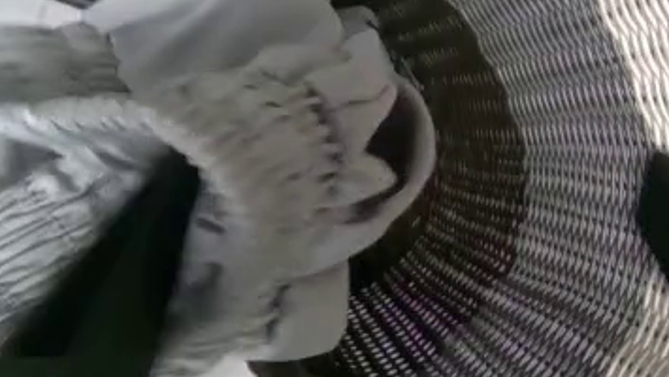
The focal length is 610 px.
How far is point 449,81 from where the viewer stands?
0.567 m

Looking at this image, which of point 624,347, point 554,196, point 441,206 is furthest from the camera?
point 441,206

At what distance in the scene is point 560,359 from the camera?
478 mm

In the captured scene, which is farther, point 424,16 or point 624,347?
point 424,16

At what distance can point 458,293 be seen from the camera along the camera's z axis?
59.8cm

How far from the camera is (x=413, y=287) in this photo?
0.638 meters

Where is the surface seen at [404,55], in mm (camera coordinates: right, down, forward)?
(68, -128, 585)

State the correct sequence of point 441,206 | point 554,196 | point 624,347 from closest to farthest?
point 624,347 < point 554,196 < point 441,206

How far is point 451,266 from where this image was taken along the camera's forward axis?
61.7cm

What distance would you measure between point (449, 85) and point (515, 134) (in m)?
0.078

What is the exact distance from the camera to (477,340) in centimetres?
55.3

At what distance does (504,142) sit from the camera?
0.558 metres

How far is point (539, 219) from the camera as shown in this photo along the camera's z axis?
1.778 ft

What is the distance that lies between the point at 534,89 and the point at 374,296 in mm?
282

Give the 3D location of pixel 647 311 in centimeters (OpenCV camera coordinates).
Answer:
(22.8, 9.0, 43.0)

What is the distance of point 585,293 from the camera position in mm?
485

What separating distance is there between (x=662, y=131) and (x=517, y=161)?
0.533 feet

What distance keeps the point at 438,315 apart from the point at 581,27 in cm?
31.3

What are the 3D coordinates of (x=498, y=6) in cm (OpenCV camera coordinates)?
(12.8, -14.2, 46.7)

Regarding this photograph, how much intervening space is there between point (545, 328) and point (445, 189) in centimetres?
18.0

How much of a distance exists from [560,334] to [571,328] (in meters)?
0.011
